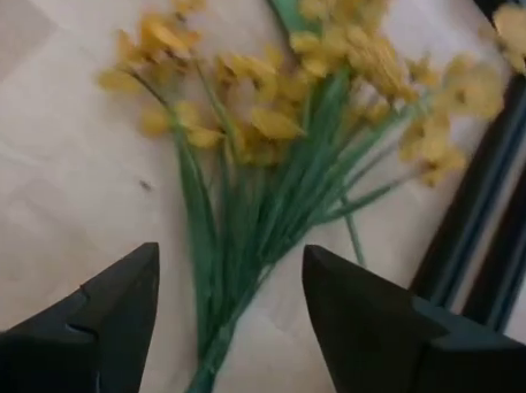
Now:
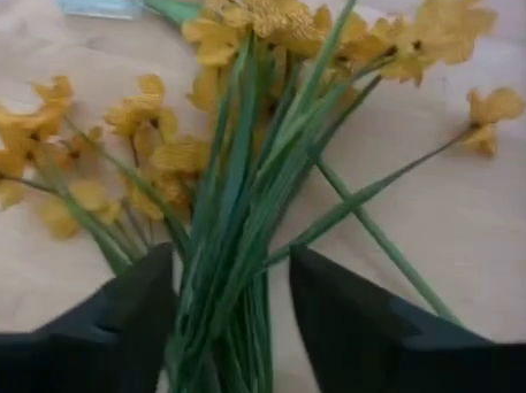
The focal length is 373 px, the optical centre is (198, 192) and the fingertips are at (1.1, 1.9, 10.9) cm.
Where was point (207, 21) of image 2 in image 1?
[312, 37]
